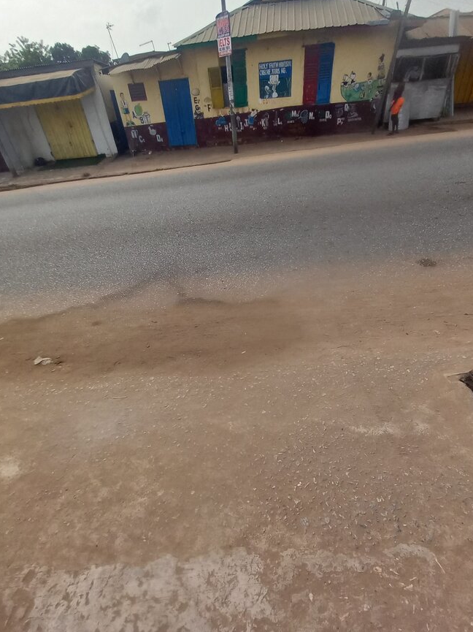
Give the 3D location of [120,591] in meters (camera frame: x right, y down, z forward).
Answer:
(-0.53, 1.27, 1.69)

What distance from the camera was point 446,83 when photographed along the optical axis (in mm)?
12620

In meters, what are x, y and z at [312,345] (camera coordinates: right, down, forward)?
(0.66, 0.26, 3.23)

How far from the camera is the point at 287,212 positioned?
5952mm

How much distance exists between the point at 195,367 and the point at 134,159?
1324cm

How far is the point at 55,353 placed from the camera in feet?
11.9

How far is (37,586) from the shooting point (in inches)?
69.4

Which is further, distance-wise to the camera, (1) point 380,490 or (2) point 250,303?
(2) point 250,303

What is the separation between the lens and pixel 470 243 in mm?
4465

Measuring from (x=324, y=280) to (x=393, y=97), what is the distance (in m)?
11.7

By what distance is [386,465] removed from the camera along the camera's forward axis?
2.09m

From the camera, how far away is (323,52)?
12276mm

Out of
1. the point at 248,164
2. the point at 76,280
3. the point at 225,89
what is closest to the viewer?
the point at 76,280

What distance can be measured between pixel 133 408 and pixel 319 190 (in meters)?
5.32

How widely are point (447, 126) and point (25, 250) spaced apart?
1258 centimetres

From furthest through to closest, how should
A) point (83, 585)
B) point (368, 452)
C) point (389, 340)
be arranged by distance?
point (389, 340)
point (368, 452)
point (83, 585)

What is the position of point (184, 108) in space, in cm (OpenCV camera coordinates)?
(-186, -740, 1374)

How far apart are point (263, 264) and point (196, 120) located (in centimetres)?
1133

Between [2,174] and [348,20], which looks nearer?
[348,20]

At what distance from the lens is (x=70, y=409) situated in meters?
2.89

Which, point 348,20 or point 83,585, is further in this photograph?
point 348,20

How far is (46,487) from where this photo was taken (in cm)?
225

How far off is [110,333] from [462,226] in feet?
14.7
